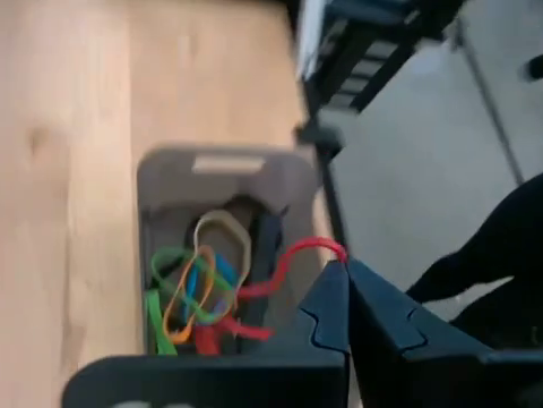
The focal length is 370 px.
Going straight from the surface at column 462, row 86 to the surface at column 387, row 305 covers 2.27 m.
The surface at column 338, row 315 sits 0.07 m from the camera.
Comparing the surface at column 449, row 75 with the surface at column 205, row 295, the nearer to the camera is the surface at column 205, row 295.
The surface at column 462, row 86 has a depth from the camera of 1.96 m.
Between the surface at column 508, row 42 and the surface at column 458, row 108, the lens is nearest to the surface at column 458, row 108.
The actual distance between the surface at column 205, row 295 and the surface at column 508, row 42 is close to 2.91 m.
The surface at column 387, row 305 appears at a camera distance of 0.07 m.
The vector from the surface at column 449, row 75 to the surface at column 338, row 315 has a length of 2.26 m.
